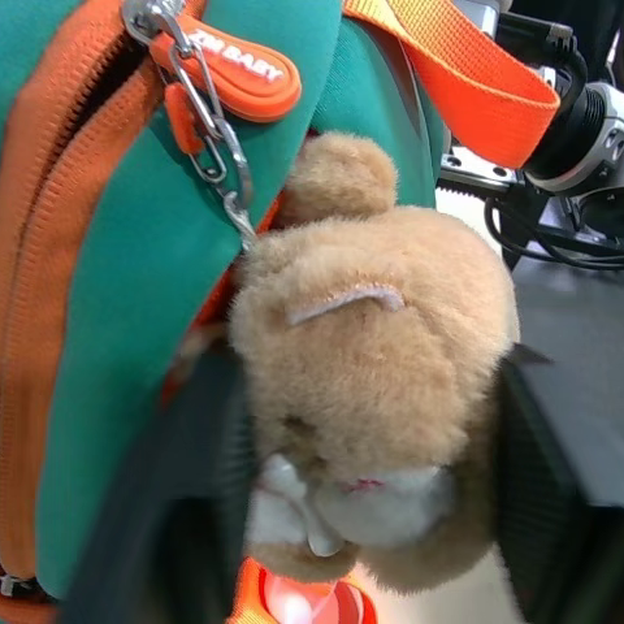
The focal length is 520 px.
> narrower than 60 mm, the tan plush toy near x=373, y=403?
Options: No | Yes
Yes
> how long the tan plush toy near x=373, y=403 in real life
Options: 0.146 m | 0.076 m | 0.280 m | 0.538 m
0.076 m
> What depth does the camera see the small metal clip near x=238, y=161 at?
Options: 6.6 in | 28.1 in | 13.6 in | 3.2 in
3.2 in
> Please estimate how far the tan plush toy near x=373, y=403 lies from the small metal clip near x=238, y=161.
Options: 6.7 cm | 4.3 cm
4.3 cm
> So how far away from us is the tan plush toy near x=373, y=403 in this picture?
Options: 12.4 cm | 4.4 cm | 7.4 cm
7.4 cm
